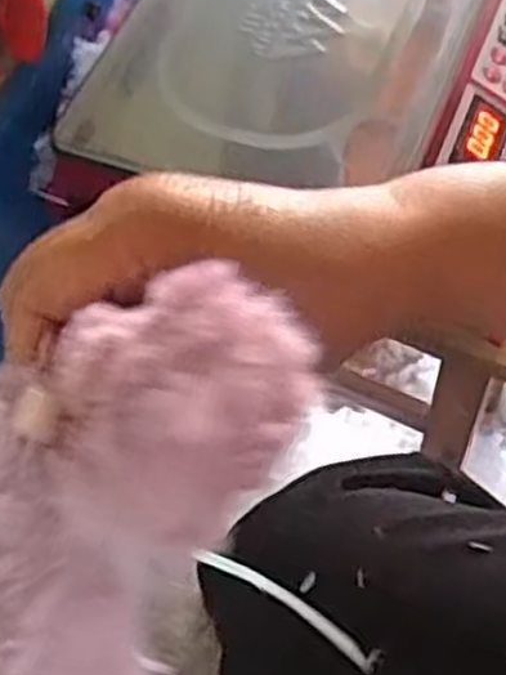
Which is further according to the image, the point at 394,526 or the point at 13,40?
the point at 13,40

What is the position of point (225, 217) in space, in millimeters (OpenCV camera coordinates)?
(-8, -33, 263)

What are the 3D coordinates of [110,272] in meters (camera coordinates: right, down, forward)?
(-0.039, -0.018, 0.261)

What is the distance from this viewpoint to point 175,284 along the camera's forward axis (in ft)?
0.664

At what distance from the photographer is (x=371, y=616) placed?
43.2 centimetres

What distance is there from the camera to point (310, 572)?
0.442m

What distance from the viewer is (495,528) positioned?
45.0cm

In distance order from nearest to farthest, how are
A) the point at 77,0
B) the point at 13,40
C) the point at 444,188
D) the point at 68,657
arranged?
the point at 68,657 < the point at 444,188 < the point at 13,40 < the point at 77,0

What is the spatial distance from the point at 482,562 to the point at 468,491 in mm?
74

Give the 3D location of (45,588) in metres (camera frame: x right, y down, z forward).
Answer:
(-0.046, 0.056, 0.213)

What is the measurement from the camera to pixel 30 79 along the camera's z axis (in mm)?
646

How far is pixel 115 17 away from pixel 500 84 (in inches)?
10.98

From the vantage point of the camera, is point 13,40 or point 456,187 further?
point 13,40

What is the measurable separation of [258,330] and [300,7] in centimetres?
50.3

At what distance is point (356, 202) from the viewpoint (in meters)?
0.279

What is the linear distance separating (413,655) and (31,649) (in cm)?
26.3

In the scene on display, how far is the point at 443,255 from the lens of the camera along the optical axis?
0.275 m

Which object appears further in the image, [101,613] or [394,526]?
[394,526]

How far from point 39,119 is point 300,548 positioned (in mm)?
375

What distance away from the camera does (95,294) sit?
26.3 centimetres

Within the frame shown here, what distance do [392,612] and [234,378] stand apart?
282 millimetres

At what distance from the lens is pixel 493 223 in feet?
0.918

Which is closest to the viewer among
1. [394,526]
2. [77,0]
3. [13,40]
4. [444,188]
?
[444,188]
